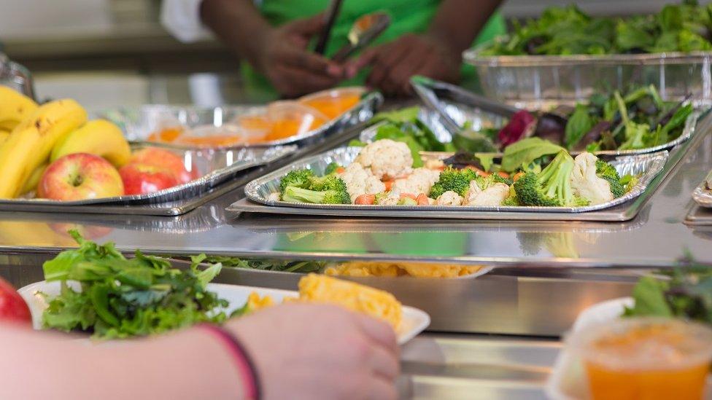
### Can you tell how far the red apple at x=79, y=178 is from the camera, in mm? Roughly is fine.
~1211 millimetres

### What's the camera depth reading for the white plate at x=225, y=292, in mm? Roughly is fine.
~974 millimetres

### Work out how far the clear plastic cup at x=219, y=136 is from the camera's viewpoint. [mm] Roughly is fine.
~1448 millimetres

